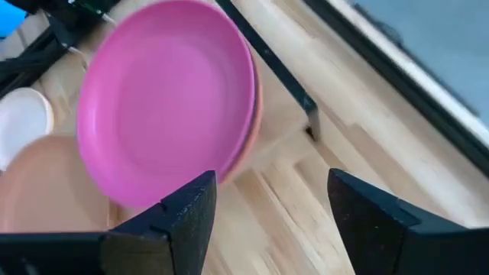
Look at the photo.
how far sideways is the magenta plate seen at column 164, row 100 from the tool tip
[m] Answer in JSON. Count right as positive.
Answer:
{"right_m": -0.096}
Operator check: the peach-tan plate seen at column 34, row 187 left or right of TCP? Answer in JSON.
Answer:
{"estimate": "left"}
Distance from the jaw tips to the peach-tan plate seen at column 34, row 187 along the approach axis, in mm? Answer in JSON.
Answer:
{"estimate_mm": 181}
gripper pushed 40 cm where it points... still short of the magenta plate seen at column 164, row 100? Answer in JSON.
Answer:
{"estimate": false}
